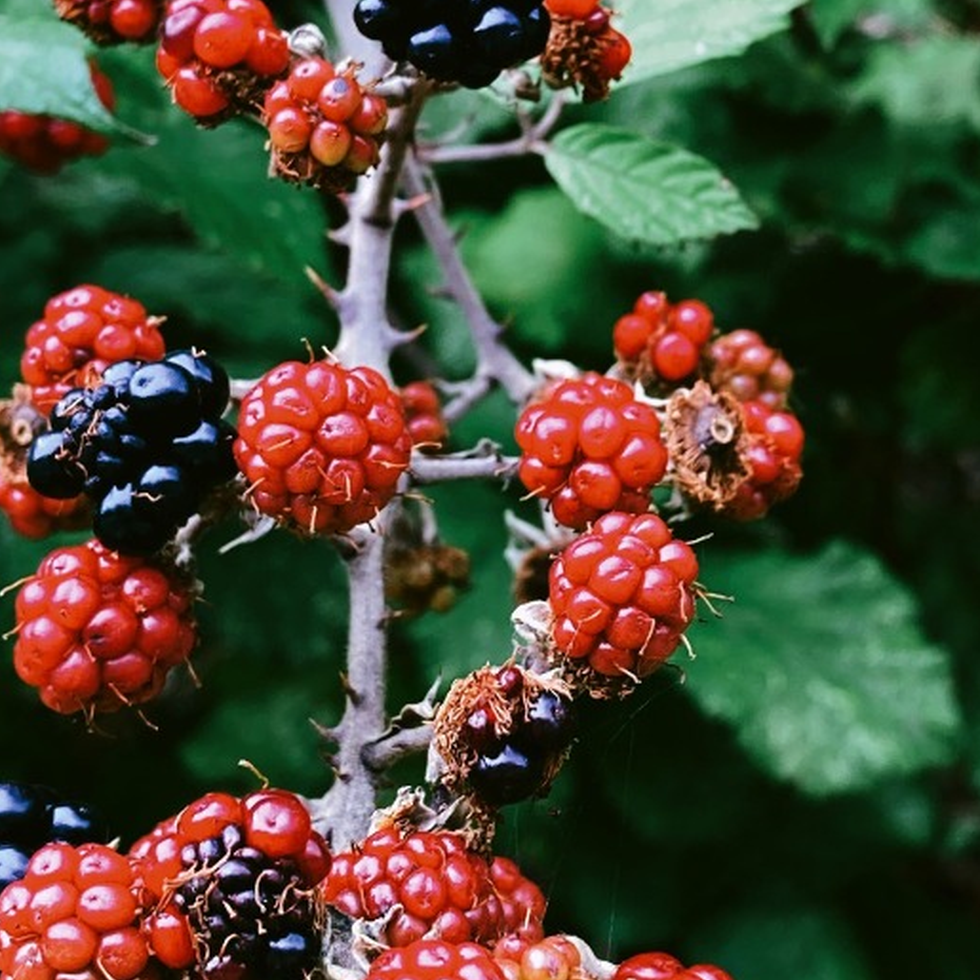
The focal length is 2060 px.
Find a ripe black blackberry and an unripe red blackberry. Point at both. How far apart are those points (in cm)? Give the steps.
Ripe black blackberry: at (139, 448), depth: about 15.8 cm
Unripe red blackberry: at (99, 628), depth: about 15.8 cm
Gap in the image plane: about 1.4 cm
Depth gap = 15.8 - 15.8 = 0.0 cm
Total distance = sqrt(gap in the image plane^2 + depth gap^2) = sqrt(1.4^2 + 0.0^2) = 1.4 cm
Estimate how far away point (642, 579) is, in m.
0.148
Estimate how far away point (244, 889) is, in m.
0.143
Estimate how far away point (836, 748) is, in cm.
25.7
